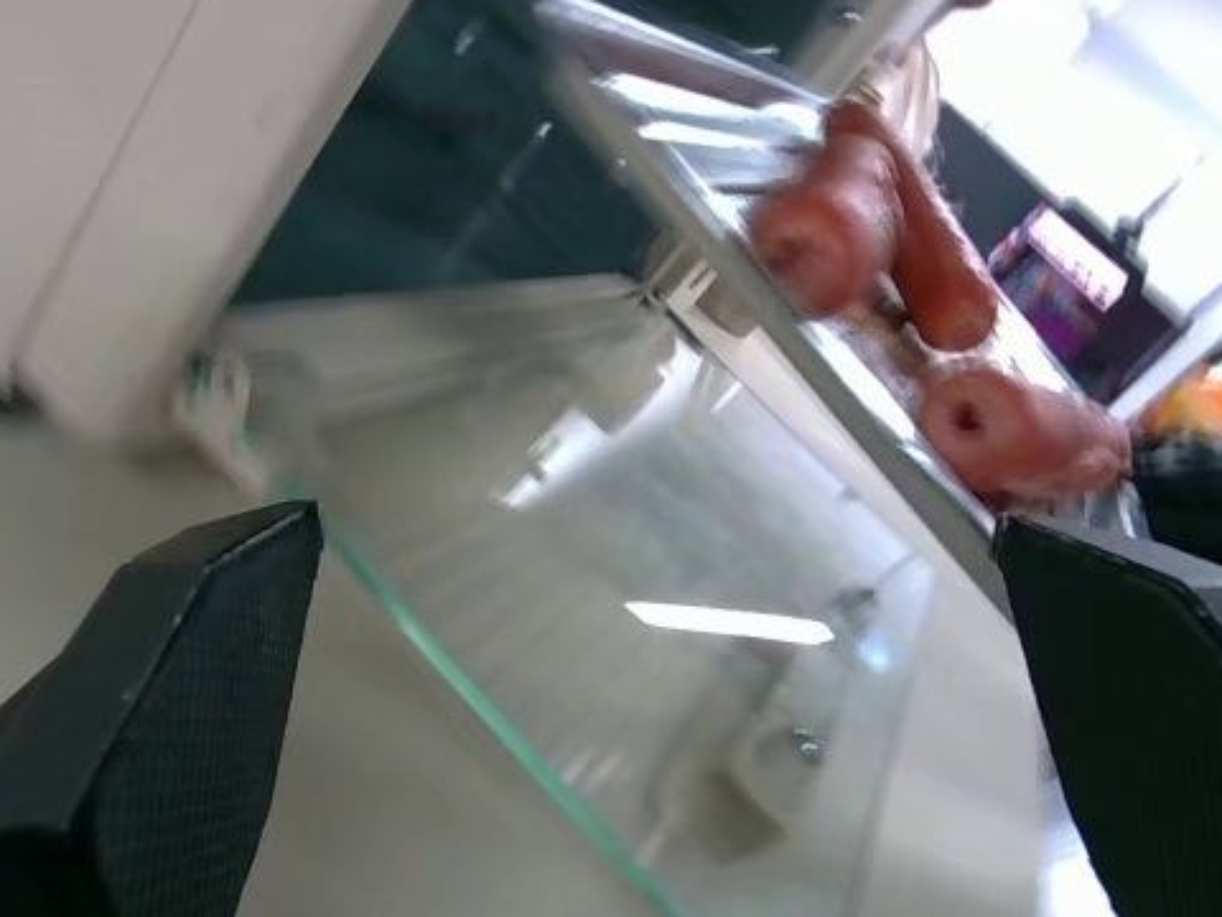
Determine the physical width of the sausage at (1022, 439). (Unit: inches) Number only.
0.9
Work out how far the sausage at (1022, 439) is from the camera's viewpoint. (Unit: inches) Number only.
7.1
